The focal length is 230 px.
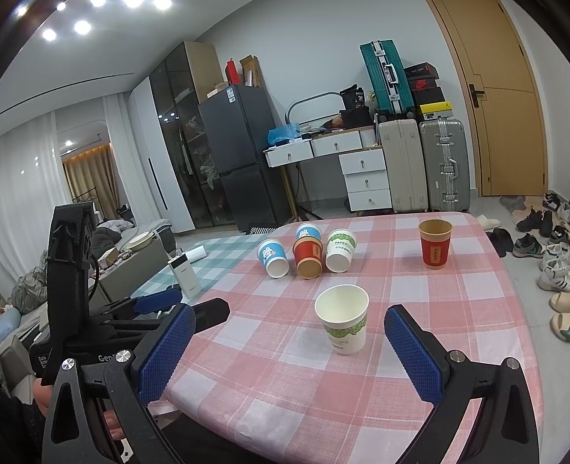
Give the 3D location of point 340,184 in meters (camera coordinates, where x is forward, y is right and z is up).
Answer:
(2.300, 0.573, 0.491)

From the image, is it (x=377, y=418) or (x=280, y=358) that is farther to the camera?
(x=280, y=358)

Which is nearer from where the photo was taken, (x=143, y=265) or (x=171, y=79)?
(x=143, y=265)

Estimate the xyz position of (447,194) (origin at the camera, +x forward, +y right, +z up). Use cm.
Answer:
(139.8, 120.5, 29.8)

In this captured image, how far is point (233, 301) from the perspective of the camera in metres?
0.507

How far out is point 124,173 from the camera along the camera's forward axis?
104.16 inches

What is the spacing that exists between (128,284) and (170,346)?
121.2cm

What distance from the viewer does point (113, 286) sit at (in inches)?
36.13

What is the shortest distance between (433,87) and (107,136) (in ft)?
17.003

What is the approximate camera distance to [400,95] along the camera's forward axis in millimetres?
1329

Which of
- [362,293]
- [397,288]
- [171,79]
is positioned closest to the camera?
[362,293]

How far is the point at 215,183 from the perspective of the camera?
8.277ft

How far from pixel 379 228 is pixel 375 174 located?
3.869ft

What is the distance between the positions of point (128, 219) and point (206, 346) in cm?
433.6

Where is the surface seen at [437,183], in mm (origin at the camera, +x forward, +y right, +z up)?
(1417, 1129, 376)

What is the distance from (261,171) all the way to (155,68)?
222.7 centimetres

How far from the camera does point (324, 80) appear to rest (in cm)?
189.6

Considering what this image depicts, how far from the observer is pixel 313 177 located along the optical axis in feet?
7.861

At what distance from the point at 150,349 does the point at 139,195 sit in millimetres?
3534

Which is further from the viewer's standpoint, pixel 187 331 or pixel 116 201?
pixel 116 201

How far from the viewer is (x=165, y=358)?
0.255 feet

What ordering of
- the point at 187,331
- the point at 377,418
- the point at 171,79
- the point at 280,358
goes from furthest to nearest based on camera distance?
the point at 171,79, the point at 280,358, the point at 377,418, the point at 187,331

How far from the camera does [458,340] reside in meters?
0.235
